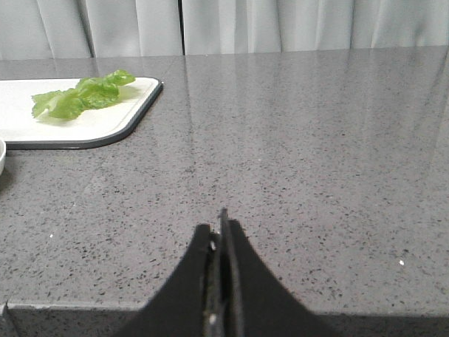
(1) How far across, left or right, is the lettuce at x=97, y=92 from the jaws? Report lengths in centimeters. Count right as positive.
Solution: -15.5
(2) Tell me the along-axis distance from the gripper's tips to the lettuce at x=97, y=92. Report lengths in centimeters.
Solution: 37.0
